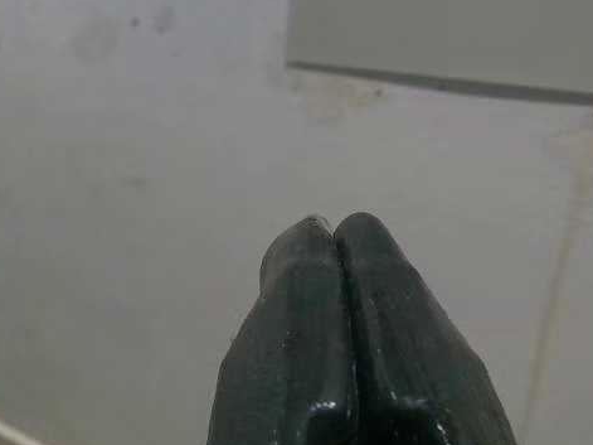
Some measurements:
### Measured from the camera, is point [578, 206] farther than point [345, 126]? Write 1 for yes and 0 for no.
0

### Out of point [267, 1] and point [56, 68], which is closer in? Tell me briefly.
Looks like point [267, 1].

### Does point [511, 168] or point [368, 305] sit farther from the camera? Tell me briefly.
point [511, 168]

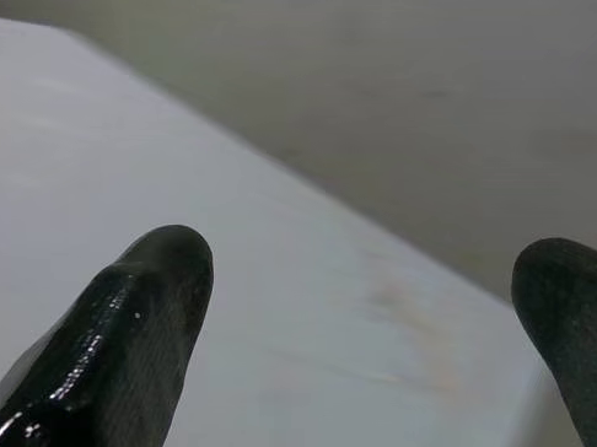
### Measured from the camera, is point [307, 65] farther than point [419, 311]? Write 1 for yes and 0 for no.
1

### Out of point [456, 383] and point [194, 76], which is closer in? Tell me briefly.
Looks like point [456, 383].

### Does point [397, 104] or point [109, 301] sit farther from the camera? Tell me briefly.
point [397, 104]

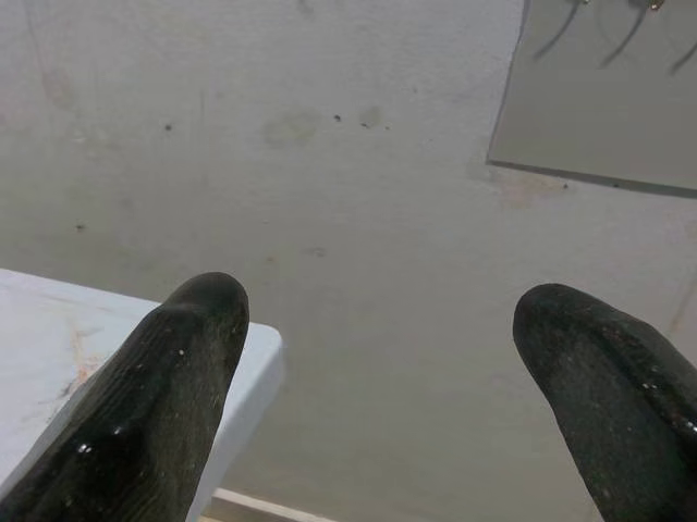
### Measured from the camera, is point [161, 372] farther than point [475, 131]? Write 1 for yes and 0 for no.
0

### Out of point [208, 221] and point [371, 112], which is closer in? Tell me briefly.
Looks like point [371, 112].

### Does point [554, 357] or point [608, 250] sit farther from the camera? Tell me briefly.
point [608, 250]

